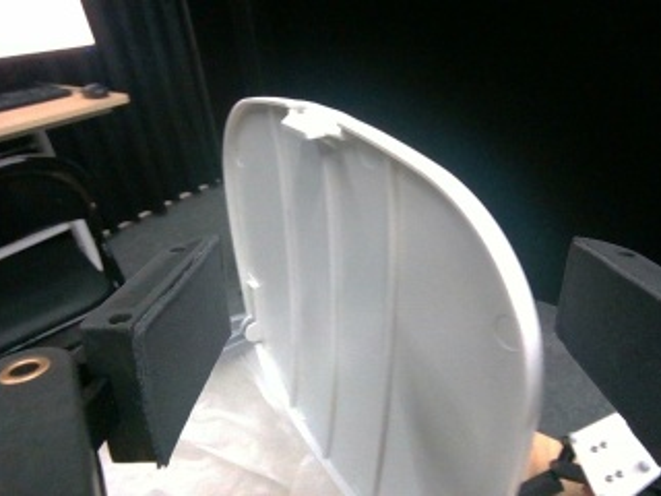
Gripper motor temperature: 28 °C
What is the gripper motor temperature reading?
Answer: 28 °C
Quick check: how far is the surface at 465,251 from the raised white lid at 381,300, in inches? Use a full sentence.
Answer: A string stretched from the surface at 465,251 to the raised white lid at 381,300 would measure 1.7 in.
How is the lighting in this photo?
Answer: The background is dark, while the area in front is more brightly lit.
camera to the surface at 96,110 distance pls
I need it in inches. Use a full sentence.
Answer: The surface at 96,110 sits 48.7 in from the camera.
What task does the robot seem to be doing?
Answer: Opening or closing a lid
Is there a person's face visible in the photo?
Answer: No, no face is visible.
